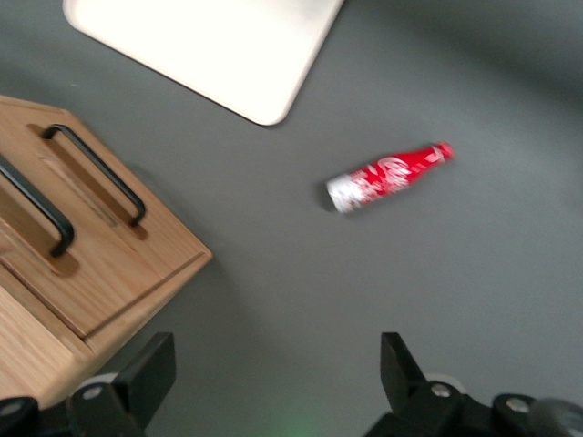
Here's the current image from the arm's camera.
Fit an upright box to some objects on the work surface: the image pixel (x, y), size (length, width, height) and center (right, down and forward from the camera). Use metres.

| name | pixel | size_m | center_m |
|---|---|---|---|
| red soda bottle | [383, 177] | [0.191, 0.054, 0.051] | [0.151, -0.069, 0.539] |

